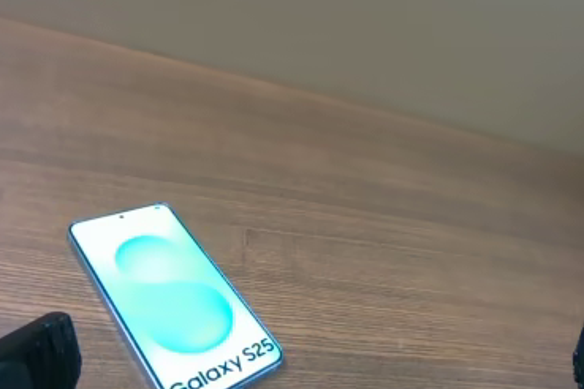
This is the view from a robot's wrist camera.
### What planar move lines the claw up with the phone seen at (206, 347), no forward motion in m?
Left by 0.067m, down by 0.142m

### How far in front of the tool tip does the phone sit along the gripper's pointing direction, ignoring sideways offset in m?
0.133m

